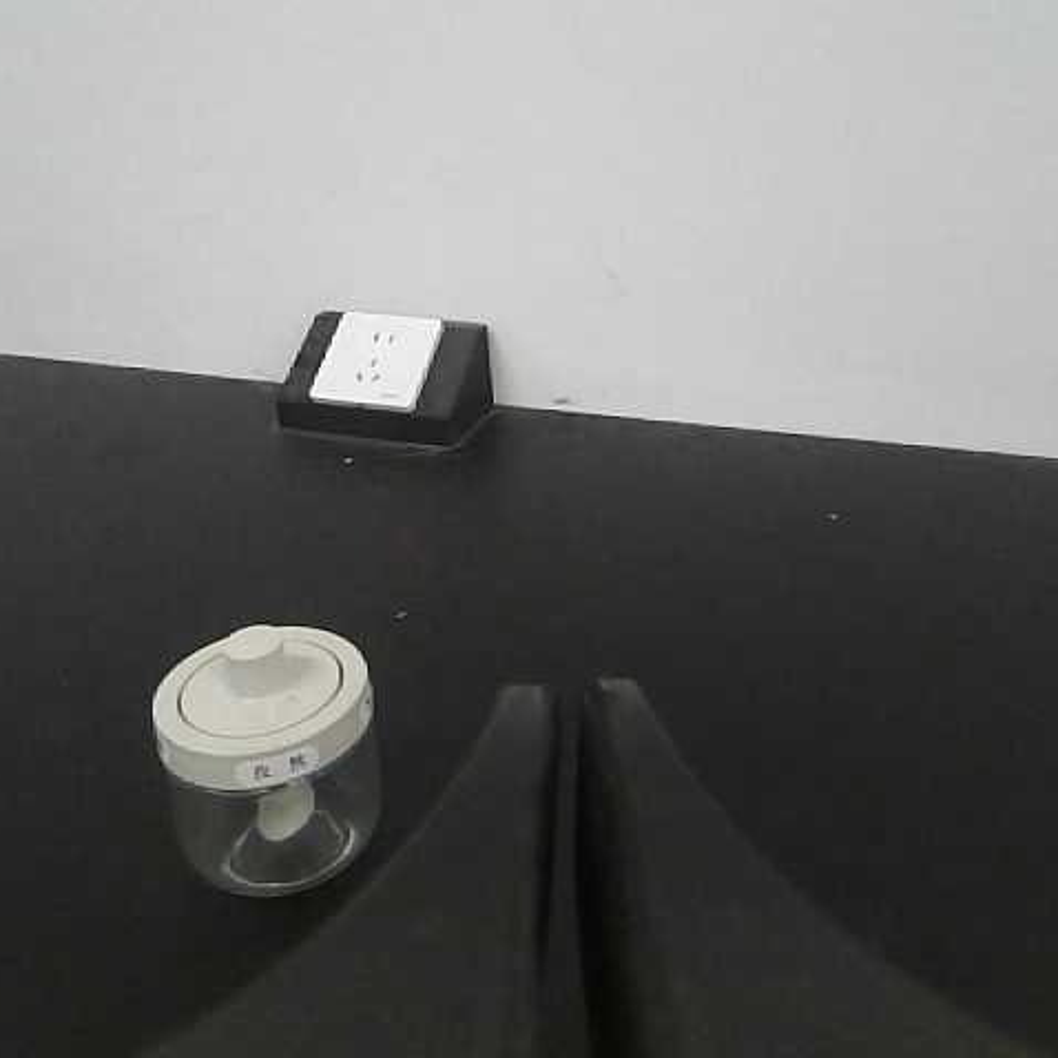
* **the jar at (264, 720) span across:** 8cm
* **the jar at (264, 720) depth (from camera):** 40cm
